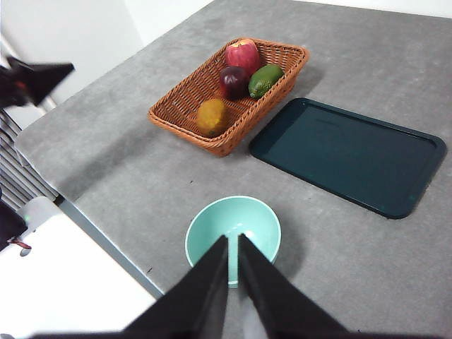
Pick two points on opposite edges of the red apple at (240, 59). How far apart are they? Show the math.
Physical span ~ 6.3 cm
Edges: (229, 65), (258, 51)
Span in the image = sqrt((258 - 229)**2 + (65 - 51)**2) = 32 px
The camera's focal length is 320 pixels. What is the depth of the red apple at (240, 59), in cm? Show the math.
Depth = focal length * physical span / span in the image = 320 * 6.3 / 32 = 63.0 cm
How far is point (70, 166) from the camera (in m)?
0.634
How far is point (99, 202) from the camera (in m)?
0.553
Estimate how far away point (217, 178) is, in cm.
53.1
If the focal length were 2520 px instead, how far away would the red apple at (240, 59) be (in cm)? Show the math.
Depth = focal length * physical span / span in the image = 2520 * 6.3 / 32 = 496.1 cm
